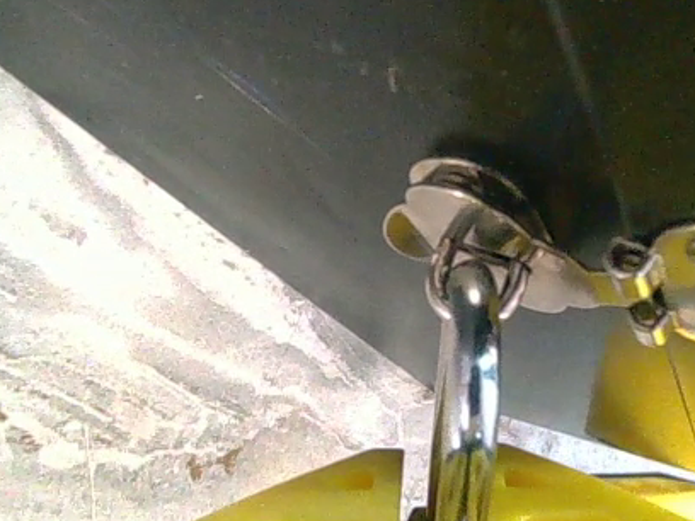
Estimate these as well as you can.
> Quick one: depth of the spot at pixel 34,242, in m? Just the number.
0.09
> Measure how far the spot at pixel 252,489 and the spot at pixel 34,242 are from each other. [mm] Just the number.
67
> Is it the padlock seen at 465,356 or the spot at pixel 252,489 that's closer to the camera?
padlock seen at 465,356
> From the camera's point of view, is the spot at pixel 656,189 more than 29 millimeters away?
yes
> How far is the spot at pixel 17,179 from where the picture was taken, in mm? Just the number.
85
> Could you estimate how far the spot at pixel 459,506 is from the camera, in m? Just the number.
0.06
